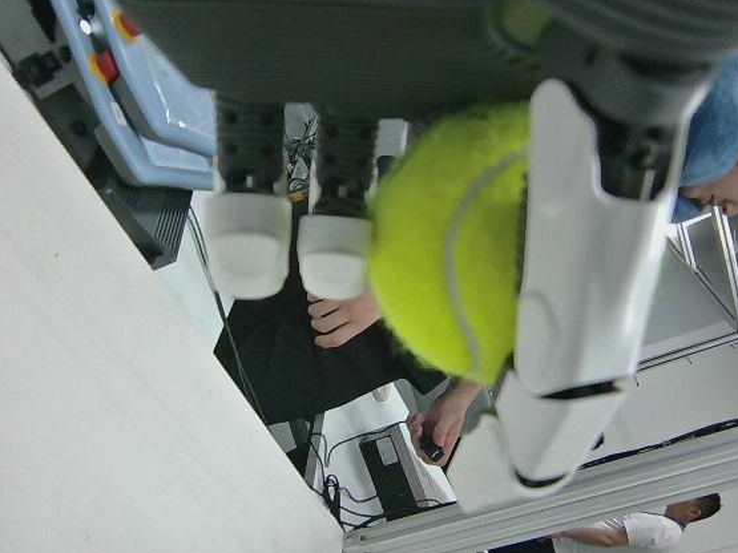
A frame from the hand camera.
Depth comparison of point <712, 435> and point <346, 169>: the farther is point <712, 435>.
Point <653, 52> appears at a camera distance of 2.5in.
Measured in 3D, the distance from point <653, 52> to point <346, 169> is 3.3in.
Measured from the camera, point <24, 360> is 17.1in away.
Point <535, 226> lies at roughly 3.3in from the camera.
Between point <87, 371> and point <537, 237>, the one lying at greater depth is point <87, 371>.
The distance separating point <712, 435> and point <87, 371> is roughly 25.2in.
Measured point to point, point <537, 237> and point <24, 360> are 17.5in apart.
